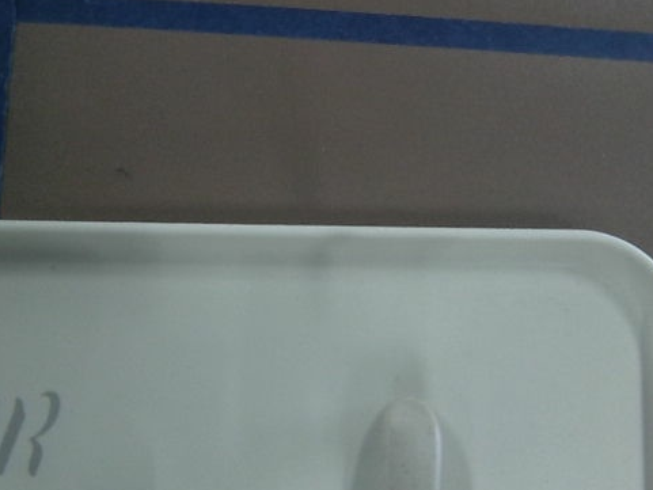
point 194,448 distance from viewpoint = 18.3 centimetres
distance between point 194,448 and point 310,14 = 13.6 centimetres
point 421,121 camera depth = 19.8 centimetres
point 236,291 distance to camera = 18.9 centimetres
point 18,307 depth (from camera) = 18.5 centimetres
